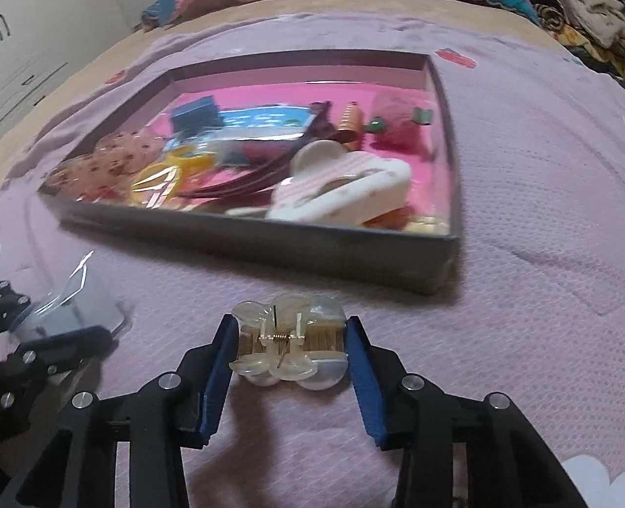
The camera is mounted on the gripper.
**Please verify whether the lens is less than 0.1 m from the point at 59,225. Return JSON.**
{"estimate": false}

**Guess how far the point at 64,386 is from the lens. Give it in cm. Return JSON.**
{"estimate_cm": 11.8}

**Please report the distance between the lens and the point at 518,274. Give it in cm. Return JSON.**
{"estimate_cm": 12.8}

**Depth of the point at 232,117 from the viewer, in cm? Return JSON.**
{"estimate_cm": 24.6}

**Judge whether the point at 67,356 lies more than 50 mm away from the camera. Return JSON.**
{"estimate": true}

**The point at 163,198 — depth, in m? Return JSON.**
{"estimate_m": 0.174}

